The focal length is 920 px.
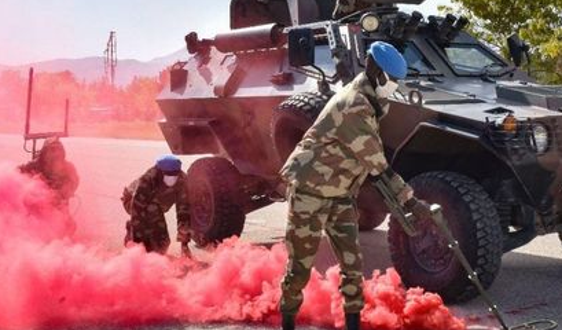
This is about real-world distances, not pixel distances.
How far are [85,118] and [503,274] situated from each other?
44.5 m

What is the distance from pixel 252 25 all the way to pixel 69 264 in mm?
4479

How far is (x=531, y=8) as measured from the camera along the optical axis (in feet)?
100

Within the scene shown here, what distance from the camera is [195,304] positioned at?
233 inches

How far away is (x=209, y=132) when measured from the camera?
899 centimetres

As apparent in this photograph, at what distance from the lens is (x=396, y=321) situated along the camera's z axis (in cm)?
544

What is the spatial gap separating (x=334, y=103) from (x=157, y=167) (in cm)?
263

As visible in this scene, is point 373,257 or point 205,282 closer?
point 205,282

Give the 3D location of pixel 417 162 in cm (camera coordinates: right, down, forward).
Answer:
(100, -2, 674)

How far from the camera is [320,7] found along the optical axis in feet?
30.2

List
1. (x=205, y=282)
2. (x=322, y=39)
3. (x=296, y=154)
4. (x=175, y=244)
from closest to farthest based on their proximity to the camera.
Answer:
(x=296, y=154) < (x=205, y=282) < (x=322, y=39) < (x=175, y=244)

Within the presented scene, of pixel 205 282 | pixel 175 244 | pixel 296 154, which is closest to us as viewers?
pixel 296 154

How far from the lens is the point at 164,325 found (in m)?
5.72

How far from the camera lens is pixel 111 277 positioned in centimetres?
604

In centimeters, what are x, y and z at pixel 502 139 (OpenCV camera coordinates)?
(140, -16, 574)

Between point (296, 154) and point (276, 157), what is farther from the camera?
point (276, 157)

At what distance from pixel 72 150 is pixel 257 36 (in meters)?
18.0

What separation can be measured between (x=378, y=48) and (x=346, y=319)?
1456 mm

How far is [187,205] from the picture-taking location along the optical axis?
724 centimetres

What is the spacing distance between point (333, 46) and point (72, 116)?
39090mm

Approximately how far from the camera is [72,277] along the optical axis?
5989 millimetres

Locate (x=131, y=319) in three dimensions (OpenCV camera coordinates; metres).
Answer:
(-0.92, 0.95, 5.73)
